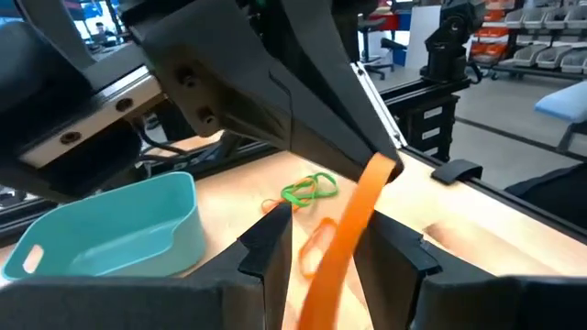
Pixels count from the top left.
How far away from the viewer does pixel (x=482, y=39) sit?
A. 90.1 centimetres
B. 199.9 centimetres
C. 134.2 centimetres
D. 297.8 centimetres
D.
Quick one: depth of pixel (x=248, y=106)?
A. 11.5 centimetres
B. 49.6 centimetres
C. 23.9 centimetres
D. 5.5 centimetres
A.
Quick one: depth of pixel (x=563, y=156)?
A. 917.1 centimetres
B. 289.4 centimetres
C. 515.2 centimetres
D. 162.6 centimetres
D.
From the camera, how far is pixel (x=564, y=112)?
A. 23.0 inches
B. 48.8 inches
A.
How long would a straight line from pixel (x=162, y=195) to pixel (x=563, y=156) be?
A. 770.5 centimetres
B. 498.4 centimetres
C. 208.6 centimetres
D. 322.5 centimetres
C.
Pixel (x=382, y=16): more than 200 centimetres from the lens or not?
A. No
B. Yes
B.
